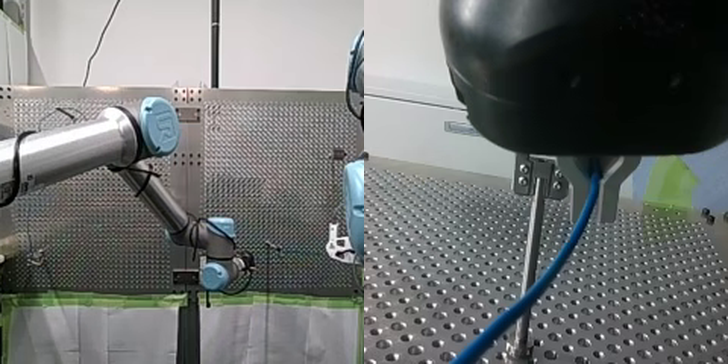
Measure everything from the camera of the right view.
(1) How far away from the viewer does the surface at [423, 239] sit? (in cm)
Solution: 43.8 cm
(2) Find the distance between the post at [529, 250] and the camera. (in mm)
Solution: 269 mm
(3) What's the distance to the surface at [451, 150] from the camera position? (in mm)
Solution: 1167 mm
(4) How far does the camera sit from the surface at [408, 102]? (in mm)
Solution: 1152 mm
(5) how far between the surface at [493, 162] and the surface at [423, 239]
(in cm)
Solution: 72.8 cm
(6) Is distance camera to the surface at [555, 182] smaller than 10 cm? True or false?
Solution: False
